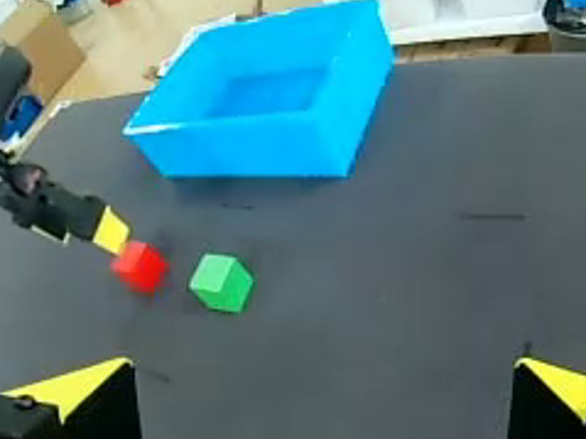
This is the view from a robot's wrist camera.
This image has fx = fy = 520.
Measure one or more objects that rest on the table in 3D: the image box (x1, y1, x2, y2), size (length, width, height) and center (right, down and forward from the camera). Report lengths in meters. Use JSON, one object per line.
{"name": "green cube", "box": [189, 253, 253, 314], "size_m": [0.035, 0.032, 0.028], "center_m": [-0.050, 0.049, 0.377]}

